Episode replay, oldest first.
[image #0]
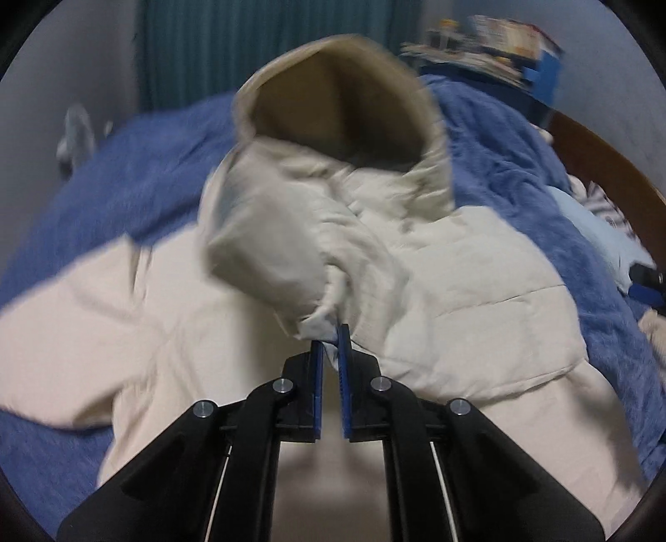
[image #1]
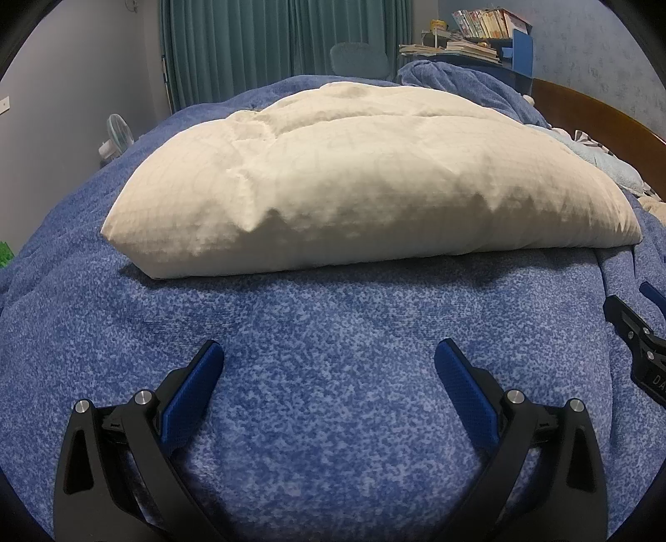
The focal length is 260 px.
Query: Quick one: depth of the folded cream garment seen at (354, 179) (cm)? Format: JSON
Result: {"result_cm": 10.9}
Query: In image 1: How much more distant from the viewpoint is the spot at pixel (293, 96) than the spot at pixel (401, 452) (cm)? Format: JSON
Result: {"result_cm": 15.7}
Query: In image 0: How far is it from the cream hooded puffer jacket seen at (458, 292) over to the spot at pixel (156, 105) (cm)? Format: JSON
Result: {"result_cm": 245.0}
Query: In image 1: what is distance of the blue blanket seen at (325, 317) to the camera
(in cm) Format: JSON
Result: {"result_cm": 11.3}
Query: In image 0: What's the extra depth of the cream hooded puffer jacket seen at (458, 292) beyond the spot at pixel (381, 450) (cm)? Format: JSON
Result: {"result_cm": 10.5}
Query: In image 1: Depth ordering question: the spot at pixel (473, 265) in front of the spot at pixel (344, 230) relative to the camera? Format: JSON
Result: {"result": false}
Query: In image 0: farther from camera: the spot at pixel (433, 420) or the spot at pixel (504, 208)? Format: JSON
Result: {"result": "spot at pixel (504, 208)"}
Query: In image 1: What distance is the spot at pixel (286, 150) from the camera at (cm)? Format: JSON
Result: {"result_cm": 13.4}
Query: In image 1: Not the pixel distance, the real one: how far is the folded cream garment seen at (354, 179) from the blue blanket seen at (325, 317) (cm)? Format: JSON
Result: {"result_cm": 6.3}
